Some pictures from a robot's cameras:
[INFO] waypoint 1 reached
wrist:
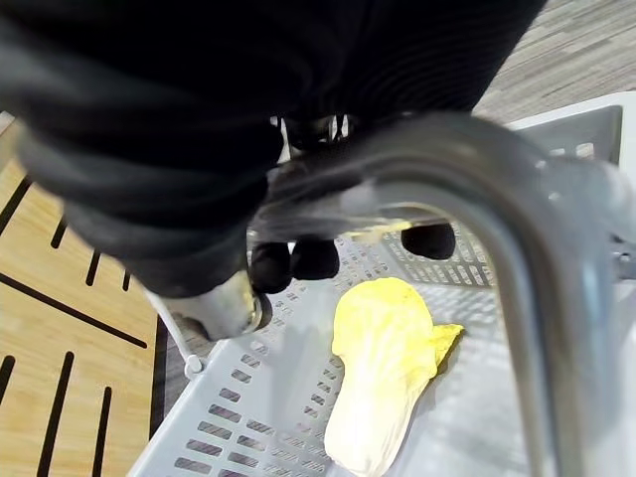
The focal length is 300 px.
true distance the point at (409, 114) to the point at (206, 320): 3 in
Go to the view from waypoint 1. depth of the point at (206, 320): 4 in
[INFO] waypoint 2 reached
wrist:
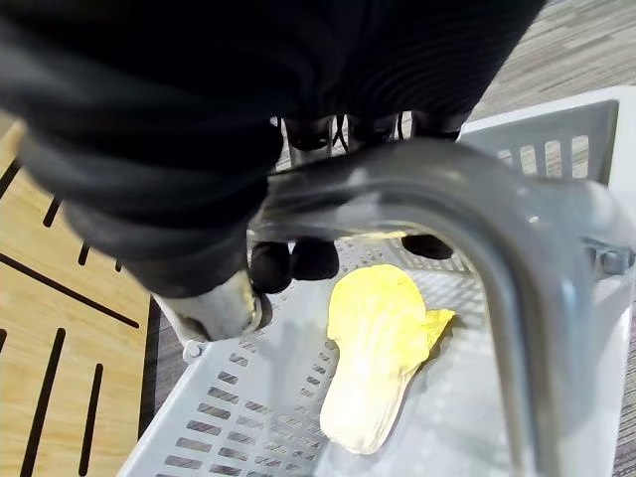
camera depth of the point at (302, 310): 12 in
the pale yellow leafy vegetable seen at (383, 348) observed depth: 12 in
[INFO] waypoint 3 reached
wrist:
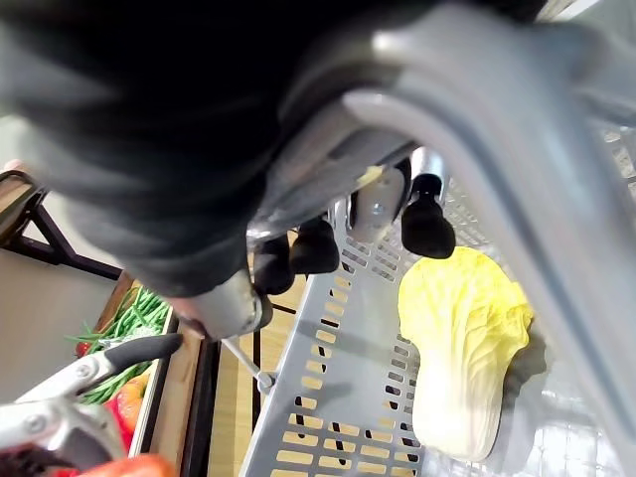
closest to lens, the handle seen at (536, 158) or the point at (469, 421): the handle seen at (536, 158)
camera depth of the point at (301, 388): 10 in
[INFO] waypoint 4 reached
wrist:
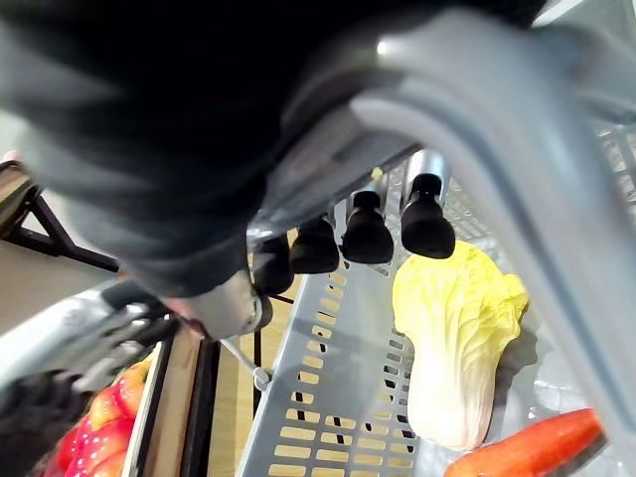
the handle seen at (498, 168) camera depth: 2 in
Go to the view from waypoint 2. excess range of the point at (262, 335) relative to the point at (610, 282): 5 in
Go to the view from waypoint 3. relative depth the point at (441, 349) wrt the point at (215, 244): 7 in
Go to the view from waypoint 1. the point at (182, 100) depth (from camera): 2 in
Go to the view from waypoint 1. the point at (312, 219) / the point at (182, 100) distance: 2 in
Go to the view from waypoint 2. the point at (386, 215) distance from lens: 3 in
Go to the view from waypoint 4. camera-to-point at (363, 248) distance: 5 in
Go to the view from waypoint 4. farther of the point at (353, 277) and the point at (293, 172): the point at (353, 277)
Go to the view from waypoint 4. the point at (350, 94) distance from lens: 2 in
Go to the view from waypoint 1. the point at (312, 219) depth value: 4 in
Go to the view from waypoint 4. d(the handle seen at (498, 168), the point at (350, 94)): 1 in
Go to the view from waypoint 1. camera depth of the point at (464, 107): 3 in
